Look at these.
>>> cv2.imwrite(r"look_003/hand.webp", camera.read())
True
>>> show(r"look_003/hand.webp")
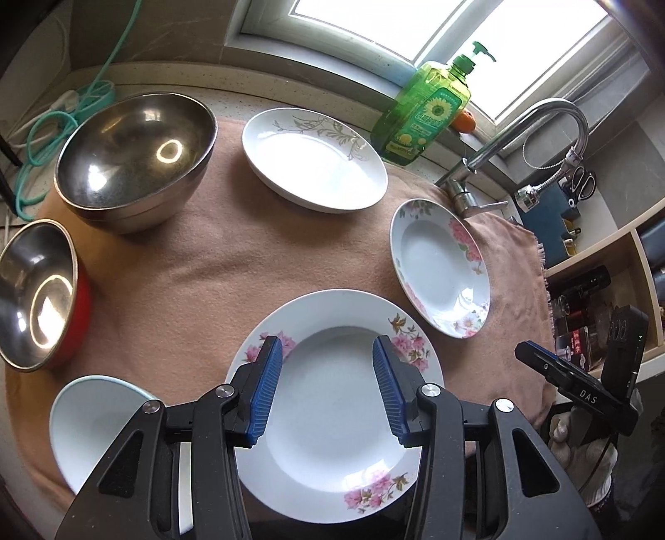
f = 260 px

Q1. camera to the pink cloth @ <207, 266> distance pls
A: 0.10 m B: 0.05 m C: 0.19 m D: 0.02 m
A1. C

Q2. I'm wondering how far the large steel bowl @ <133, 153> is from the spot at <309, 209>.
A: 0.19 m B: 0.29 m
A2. A

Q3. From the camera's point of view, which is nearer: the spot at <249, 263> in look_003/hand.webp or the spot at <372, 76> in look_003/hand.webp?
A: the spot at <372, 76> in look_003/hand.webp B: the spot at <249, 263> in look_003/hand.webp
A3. B

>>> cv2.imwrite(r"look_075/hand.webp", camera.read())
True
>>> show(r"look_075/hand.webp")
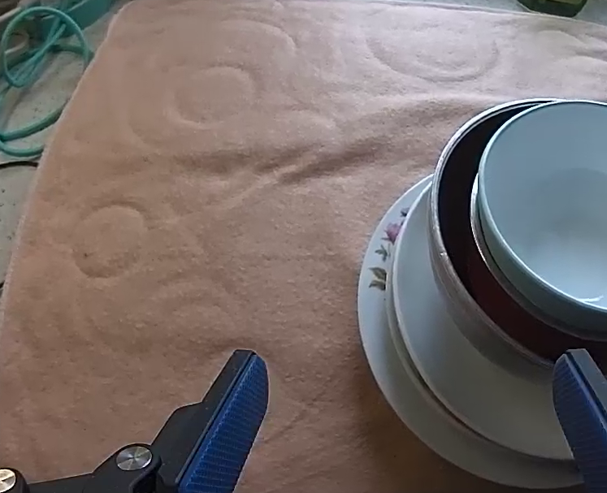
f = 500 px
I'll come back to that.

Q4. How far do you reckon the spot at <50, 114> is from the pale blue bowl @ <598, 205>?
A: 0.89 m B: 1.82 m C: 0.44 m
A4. C

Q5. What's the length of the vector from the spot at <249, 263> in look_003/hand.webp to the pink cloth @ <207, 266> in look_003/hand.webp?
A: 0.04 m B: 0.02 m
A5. A

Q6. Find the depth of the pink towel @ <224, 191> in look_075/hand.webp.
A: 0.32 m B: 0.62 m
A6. A

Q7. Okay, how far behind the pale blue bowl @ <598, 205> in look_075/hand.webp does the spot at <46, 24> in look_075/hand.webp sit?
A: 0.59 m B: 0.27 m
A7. B

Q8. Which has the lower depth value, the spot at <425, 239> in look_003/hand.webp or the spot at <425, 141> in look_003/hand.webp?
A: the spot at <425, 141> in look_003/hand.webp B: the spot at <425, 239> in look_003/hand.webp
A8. B

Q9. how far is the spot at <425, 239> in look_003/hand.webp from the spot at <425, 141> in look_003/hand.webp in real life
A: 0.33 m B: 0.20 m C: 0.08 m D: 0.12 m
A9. B

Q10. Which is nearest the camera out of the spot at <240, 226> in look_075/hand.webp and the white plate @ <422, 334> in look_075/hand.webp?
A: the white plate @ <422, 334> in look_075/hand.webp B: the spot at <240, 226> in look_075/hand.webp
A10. A

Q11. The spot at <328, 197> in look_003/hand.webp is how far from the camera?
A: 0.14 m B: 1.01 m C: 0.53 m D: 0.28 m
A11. D

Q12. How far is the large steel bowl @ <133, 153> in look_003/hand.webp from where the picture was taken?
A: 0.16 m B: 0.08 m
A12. A

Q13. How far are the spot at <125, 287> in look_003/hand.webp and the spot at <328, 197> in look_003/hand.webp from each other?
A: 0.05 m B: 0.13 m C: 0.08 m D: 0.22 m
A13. D

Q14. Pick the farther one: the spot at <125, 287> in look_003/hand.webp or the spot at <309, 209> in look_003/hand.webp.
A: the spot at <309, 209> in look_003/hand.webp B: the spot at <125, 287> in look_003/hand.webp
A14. A

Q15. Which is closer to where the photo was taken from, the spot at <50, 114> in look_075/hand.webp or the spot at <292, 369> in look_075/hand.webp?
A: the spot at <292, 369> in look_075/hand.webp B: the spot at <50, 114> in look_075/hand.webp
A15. A

